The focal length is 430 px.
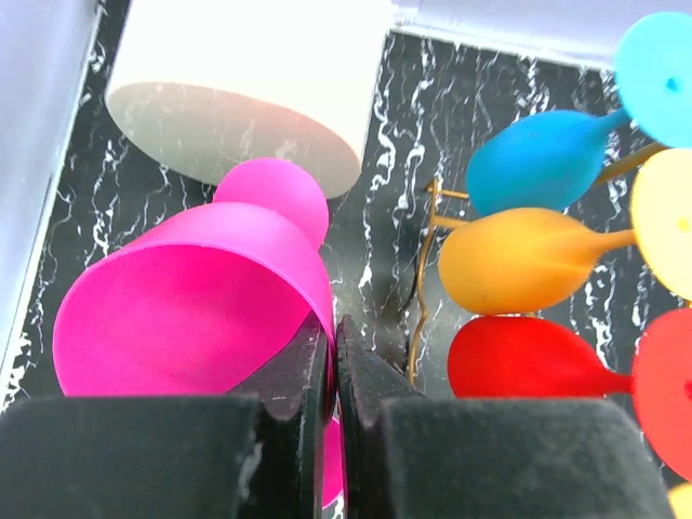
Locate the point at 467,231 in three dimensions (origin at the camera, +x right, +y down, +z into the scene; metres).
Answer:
(0.099, -0.023, 0.322)

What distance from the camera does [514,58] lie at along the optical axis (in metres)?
0.606

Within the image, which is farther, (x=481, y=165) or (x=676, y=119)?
(x=481, y=165)

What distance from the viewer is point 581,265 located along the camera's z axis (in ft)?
0.842

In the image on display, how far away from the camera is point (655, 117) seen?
208 mm

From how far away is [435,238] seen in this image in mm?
544

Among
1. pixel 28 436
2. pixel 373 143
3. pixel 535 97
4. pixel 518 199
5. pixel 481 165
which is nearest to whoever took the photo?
pixel 28 436

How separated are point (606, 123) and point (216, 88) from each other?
0.832ft

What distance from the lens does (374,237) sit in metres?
0.535

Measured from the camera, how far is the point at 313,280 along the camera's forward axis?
0.120 metres

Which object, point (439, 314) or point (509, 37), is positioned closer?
point (439, 314)

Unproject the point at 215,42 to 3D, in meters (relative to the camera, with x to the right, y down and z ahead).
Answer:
(-0.084, -0.151, 0.289)

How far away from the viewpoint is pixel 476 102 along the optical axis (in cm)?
58.6

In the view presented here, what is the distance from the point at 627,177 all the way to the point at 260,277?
2.044 ft

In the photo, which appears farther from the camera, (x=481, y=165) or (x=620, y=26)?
(x=620, y=26)

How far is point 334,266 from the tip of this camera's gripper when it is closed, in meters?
0.373

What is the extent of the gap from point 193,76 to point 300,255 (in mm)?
219

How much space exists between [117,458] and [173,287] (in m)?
0.135

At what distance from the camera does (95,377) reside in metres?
0.133

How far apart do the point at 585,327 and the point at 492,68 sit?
14.88 inches

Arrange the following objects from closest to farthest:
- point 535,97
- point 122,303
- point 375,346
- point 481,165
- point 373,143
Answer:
point 122,303
point 481,165
point 375,346
point 373,143
point 535,97

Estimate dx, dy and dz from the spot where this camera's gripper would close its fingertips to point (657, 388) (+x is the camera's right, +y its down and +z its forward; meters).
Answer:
(0.140, 0.036, 0.031)

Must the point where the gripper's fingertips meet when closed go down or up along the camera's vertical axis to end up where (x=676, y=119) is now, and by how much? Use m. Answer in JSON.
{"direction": "up", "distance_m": 0.091}

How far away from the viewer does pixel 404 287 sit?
0.528 m

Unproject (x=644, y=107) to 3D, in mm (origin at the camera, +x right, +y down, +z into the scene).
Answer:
(152, -77, 208)

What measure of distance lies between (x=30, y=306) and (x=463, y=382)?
47.3cm

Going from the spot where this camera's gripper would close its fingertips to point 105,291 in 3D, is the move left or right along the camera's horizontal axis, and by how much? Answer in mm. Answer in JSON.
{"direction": "left", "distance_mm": 71}
